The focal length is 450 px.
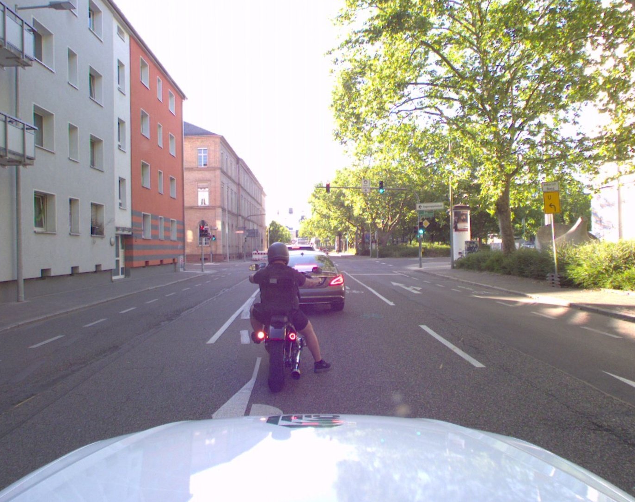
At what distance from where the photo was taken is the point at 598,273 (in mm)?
13714

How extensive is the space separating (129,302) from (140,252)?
10.1 m

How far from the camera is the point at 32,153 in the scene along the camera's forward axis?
39.1 feet

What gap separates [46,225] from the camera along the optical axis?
48.9ft

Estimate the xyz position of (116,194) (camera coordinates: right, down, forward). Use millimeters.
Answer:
(-9301, -2563, 20157)

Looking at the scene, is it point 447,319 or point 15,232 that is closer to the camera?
point 447,319

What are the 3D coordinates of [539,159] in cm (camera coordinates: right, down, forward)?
(1019, -420, 2122)

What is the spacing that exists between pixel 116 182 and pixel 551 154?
21.7 m

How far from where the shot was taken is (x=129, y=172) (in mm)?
21692

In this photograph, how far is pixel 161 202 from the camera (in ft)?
86.8

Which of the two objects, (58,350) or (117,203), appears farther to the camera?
(117,203)

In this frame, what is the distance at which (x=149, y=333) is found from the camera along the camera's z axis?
27.4 feet

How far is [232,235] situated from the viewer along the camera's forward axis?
184ft

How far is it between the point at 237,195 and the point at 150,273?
3646 centimetres

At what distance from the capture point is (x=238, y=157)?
58914 millimetres

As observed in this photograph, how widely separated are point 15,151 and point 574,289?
53.4 ft

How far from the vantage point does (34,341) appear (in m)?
7.83

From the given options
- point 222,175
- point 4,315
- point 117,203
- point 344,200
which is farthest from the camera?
point 344,200

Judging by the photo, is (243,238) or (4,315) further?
(243,238)

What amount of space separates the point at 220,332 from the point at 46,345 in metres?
2.90

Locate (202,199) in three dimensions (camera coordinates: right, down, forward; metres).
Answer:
(-12.79, -5.64, 48.67)

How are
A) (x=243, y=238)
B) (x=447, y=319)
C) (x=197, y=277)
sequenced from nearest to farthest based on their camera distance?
1. (x=447, y=319)
2. (x=197, y=277)
3. (x=243, y=238)

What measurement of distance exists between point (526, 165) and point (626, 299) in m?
13.8
